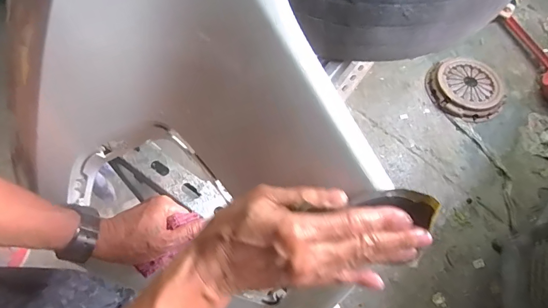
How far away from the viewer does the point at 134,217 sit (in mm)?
442

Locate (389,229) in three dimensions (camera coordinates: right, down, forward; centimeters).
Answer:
(8.6, 5.7, 28.8)

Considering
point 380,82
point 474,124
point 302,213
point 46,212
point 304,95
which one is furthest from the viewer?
point 380,82

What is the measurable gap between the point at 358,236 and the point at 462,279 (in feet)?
3.521

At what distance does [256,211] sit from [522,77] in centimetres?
167.4

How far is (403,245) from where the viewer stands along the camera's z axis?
29.5 centimetres

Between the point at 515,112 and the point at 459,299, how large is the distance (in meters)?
0.752

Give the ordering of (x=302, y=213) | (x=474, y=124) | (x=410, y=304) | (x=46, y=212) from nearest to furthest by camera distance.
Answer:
(x=302, y=213)
(x=46, y=212)
(x=410, y=304)
(x=474, y=124)

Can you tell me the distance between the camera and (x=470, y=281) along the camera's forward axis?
115.7 cm

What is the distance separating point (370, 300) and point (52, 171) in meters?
1.053

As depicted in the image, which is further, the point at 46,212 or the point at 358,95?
the point at 358,95

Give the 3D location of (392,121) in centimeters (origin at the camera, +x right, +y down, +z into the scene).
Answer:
(45.1, -12.3, 147.3)

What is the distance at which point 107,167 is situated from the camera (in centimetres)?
78.1

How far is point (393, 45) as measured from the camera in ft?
1.835

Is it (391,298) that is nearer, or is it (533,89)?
(391,298)

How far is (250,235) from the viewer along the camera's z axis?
27.0 centimetres

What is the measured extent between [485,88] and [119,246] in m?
1.466

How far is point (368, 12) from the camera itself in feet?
1.618

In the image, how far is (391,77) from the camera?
5.202ft

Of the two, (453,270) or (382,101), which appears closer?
(453,270)

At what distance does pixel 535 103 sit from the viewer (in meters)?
1.519

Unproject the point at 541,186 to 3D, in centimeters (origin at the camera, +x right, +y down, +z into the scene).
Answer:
(90.7, 11.0, 131.1)

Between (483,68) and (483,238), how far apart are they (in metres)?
0.702
